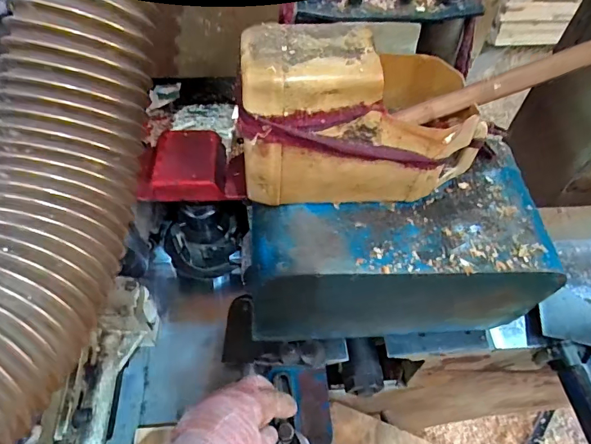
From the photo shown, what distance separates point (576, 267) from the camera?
0.642 meters

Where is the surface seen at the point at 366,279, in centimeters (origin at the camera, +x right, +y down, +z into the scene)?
(6.7, 5.5, 41.2)

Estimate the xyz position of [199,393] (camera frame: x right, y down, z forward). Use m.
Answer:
(-0.117, 0.208, 0.530)

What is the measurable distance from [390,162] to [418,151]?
0.084 feet

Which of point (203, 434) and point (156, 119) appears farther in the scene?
point (156, 119)

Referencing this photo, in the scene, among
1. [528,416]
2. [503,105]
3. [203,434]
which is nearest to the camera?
[203,434]

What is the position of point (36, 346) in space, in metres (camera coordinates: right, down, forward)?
(-0.162, 0.078, 0.273)

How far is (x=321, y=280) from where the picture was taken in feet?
1.309

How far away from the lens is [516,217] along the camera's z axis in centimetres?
44.7

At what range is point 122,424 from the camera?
0.495 meters

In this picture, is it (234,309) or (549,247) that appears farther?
(234,309)

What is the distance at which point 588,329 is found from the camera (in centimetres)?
55.9

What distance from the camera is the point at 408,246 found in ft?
1.363

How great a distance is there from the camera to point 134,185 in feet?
1.258

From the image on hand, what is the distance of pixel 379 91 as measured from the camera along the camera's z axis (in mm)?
337

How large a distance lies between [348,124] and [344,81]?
0.039 m

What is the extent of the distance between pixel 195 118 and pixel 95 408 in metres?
0.367

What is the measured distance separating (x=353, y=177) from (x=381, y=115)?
0.062m

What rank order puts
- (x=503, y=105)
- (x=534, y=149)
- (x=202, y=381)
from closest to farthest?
(x=202, y=381) < (x=534, y=149) < (x=503, y=105)

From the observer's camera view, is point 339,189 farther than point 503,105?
No

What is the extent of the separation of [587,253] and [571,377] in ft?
0.718

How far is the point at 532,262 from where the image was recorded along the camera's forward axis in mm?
418

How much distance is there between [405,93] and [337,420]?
457 mm
